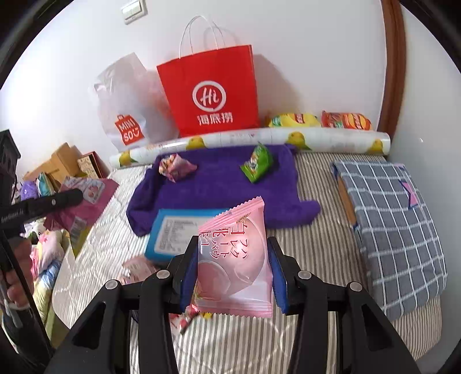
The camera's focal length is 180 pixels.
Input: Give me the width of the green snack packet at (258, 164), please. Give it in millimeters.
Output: It measures about 47 mm.
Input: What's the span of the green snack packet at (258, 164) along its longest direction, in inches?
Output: It's 2.9 in long.
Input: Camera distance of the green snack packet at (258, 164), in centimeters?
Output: 36.3 cm or so.
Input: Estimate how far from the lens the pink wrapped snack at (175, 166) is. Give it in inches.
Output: 15.2 in from the camera.
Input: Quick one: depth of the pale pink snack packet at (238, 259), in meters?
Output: Somewhere near 0.096 m.
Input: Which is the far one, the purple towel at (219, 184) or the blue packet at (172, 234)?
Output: The purple towel, by depth.
